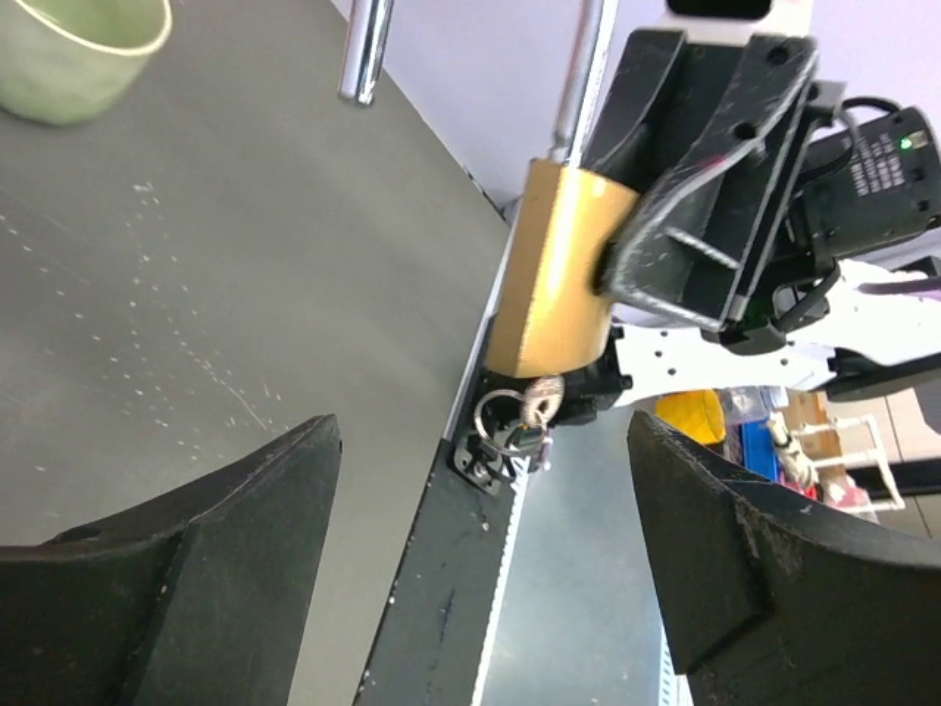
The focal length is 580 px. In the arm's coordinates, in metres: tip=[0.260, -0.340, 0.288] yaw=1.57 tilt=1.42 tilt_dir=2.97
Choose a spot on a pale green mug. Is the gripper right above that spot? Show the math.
Pale green mug: at (74, 55)
Going straight down, the gripper lands at: (111, 540)
Error right in the picture ≈ -0.106 m
Error up in the picture ≈ 0.213 m
Picture right, in the arm's axes = (cos(yaw), sin(yaw)) = (cos(1.57), sin(1.57)) = (0.001, 1.000)
Picture up, in the arm's axes = (-sin(yaw), cos(yaw)) = (-1.000, 0.001)
Move = error right · picture right + error up · picture up = -0.106 · (0.001, 1.000) + 0.213 · (-1.000, 0.001) = (-0.213, -0.106) m
Goal = tip + move = (0.260, -0.340) + (-0.213, -0.106) = (0.047, -0.446) m
Length of the move = √((-0.213)² + (-0.106)²) = 0.238 m
Lined up (within 0.02 m)? 0.238 ≥ 0.02, so no
